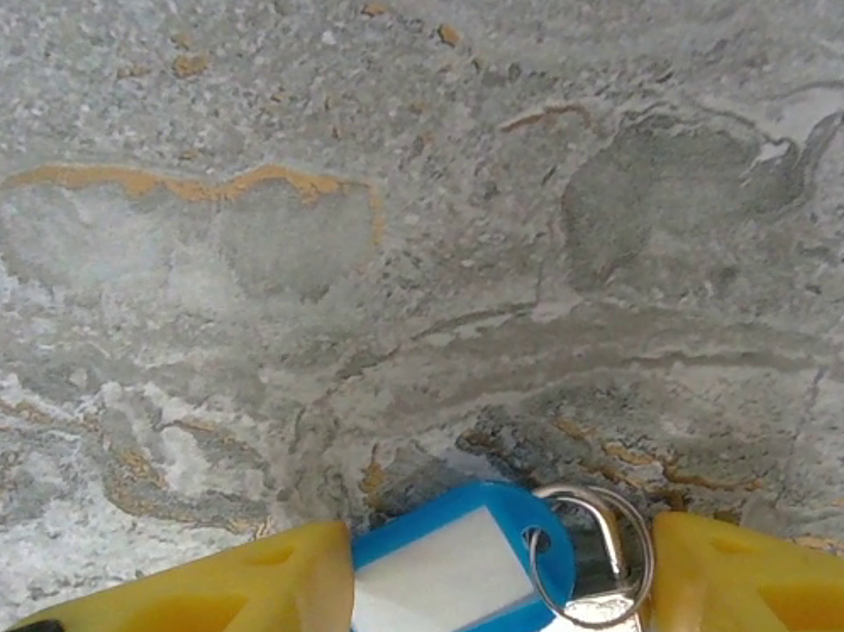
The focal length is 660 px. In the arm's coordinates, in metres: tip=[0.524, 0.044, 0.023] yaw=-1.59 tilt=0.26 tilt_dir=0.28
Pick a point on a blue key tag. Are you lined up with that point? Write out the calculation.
Blue key tag: at (443, 587)
Going straight down, the gripper lands at: (501, 549)
Error right in the picture ~ -0.008 m
Error up in the picture ~ -0.005 m
Picture right, in the arm's axes = (cos(yaw), sin(yaw)) = (cos(-1.59), sin(-1.59)) = (-0.019, -1.000)
Picture up, in the arm's axes = (-sin(yaw), cos(yaw)) = (1.000, -0.019)
Move = error right * picture right + error up * picture up = -0.008 * (-0.019, -1.000) + (-0.005) * (1.000, -0.019) = (-0.005, 0.008) m
New position = tip + move = (0.524, 0.044) + (-0.005, 0.008) = (0.519, 0.052) m
Distance to move = sqrt((-0.005)**2 + 0.008**2) = 0.009 m
Lined up (within 0.02 m)? 0.009 < 0.02, so yes
